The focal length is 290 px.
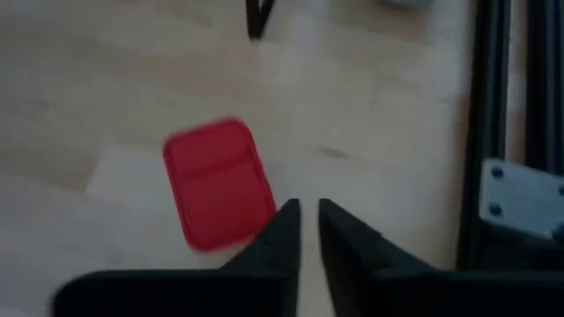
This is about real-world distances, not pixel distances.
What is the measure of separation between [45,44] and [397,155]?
0.323 meters

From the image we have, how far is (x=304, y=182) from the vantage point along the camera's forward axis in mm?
233

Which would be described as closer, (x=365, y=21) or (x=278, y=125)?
(x=278, y=125)

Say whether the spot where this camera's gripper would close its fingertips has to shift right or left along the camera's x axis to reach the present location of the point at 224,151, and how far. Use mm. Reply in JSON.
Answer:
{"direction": "left", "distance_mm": 42}

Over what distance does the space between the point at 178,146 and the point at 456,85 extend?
0.256 metres

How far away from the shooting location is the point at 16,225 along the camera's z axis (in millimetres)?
209

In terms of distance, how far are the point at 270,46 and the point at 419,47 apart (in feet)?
0.475

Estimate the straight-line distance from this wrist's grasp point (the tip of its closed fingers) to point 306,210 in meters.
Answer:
0.120

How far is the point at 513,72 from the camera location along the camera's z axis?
0.859 feet

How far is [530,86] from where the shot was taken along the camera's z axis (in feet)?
0.837

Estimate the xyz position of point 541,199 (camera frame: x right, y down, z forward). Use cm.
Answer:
(19.8, 3.1, 21.7)

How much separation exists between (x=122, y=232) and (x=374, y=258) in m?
0.209

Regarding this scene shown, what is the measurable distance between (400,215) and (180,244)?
174 mm

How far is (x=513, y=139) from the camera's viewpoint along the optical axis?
9.56 inches

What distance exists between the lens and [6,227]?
0.208 m

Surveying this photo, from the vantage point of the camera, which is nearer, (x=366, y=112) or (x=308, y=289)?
(x=308, y=289)

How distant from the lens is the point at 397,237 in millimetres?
227

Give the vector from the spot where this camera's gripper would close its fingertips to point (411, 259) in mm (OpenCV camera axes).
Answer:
(17, 3, -48)

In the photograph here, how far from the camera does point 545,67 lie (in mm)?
259

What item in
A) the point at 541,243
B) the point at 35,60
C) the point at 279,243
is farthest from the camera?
the point at 35,60

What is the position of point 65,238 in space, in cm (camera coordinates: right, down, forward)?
(-16.1, 5.9, 20.9)

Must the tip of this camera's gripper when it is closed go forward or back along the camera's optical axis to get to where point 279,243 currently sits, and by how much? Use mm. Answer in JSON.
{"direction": "back", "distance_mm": 41}

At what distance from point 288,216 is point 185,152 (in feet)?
0.278

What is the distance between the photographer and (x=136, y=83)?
245 millimetres

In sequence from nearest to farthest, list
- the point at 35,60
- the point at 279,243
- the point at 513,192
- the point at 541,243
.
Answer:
the point at 279,243, the point at 541,243, the point at 513,192, the point at 35,60

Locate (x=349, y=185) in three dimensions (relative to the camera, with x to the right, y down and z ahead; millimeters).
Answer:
(54, 22, 235)

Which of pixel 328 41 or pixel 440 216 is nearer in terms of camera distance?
pixel 440 216
